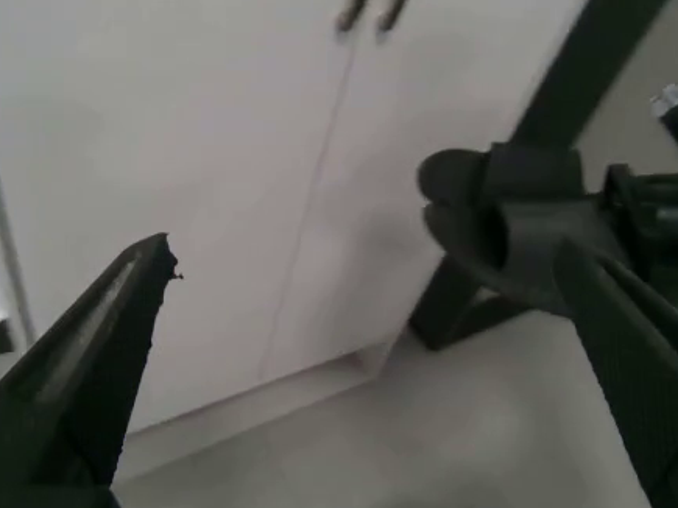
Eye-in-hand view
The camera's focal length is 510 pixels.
the spot at pixel <466, 469> depth from viewpoint - 0.754 m
lens-to-spot at pixel <88, 203> distance - 0.282 m
distant one of the spot at pixel <223, 287>, the spot at pixel <218, 356> - the spot at pixel <218, 356>
the spot at pixel <286, 44> range from camera - 0.299 m
d(the spot at pixel <533, 410>, the spot at pixel <223, 287>) - 0.666 m
Euclidean the spot at pixel <524, 449>–the spot at pixel <88, 203> - 0.761 m
